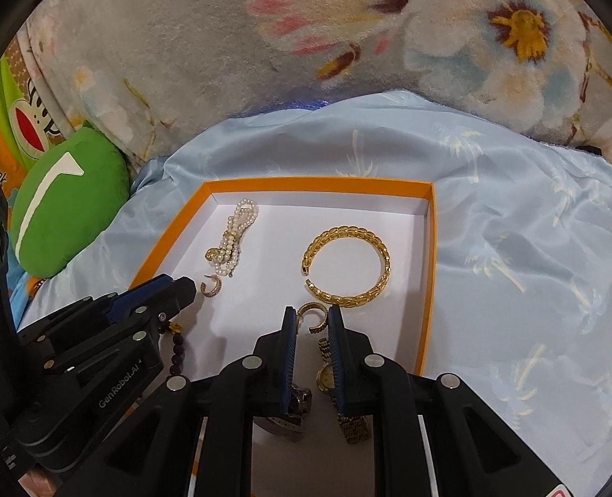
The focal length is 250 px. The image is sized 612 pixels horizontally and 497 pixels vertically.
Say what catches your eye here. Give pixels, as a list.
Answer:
- gold hoop earring [313, 317]
- gold watch [327, 375]
- dark metal watch band [295, 409]

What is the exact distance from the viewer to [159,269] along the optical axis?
0.188 meters

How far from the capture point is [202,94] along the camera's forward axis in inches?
10.01

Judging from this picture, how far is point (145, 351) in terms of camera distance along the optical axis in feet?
0.265

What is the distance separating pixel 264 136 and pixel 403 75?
0.152 metres

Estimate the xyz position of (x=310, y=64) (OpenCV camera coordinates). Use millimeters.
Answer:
(3, -188, 203)

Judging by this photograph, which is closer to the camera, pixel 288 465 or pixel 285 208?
pixel 288 465

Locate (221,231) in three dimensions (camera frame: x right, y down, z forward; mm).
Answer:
(-76, -15, 214)

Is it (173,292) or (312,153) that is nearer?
(173,292)

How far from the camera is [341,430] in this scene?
9.9cm

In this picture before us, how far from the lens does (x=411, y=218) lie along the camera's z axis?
0.538ft

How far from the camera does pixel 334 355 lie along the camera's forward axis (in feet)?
0.278

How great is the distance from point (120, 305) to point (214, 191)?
0.145 m

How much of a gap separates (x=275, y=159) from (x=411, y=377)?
0.200 meters

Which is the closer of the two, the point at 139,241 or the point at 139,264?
the point at 139,264

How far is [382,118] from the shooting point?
0.164 meters

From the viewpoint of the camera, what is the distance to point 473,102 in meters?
0.177

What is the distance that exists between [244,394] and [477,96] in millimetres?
294
